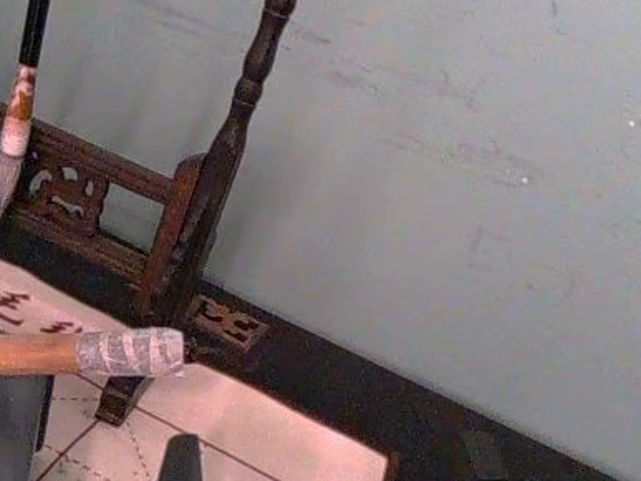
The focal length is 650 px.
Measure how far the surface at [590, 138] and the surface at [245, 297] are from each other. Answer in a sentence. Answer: The estimated distance from the surface at [245, 297] to the surface at [590, 138] is 24.1 centimeters.
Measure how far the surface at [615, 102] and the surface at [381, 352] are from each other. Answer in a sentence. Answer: The estimated distance from the surface at [381, 352] to the surface at [615, 102] is 21.1 centimeters.
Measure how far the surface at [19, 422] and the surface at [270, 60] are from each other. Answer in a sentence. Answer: The estimated distance from the surface at [270, 60] to the surface at [19, 422] is 17.5 centimeters.
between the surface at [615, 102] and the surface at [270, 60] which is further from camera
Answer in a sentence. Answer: As for the surface at [615, 102] and the surface at [270, 60], the farther away is the surface at [615, 102].
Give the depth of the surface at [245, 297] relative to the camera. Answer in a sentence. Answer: From the lens, the surface at [245, 297] is about 45.6 centimeters away.
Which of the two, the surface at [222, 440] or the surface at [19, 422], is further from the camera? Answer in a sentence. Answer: Comparing the surface at [222, 440] with the surface at [19, 422], the object at greater depth is the surface at [222, 440].
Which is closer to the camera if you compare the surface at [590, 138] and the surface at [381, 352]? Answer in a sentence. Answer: Between the surface at [590, 138] and the surface at [381, 352], the lens is nearest to the surface at [590, 138].
